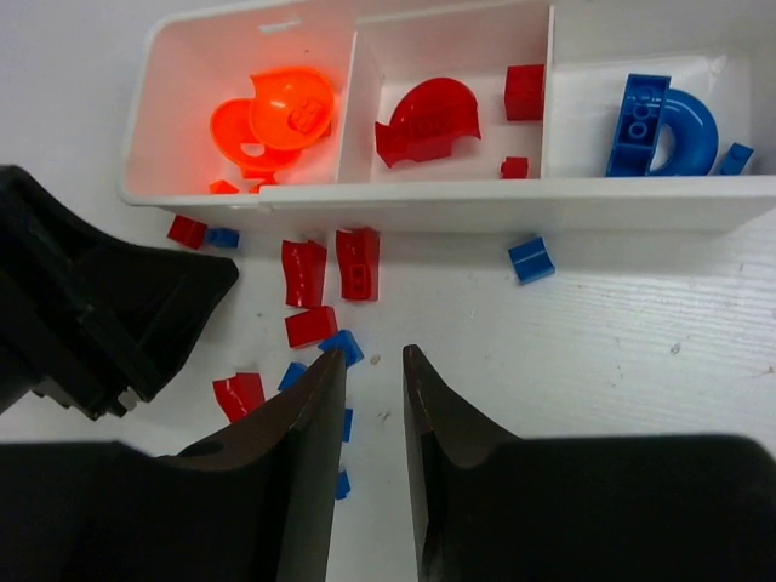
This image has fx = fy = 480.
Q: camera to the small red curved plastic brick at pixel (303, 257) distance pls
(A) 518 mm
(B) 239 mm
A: (B)
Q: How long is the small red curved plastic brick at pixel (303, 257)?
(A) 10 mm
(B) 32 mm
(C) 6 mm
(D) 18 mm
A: (B)
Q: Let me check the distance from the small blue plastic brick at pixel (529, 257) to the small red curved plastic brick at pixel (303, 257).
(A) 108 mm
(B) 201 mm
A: (A)
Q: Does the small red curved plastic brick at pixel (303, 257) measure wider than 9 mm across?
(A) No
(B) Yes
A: (B)
